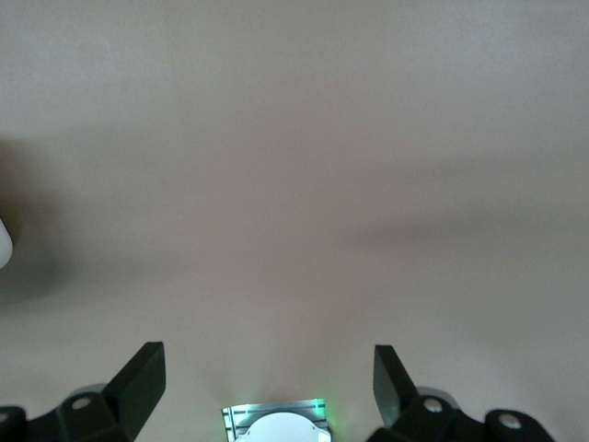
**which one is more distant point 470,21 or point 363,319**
point 363,319

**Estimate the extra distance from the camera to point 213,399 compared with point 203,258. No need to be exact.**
~4 in

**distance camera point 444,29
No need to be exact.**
~18 in

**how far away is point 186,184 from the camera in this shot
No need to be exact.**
~21 in

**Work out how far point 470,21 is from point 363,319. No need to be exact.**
~19 in

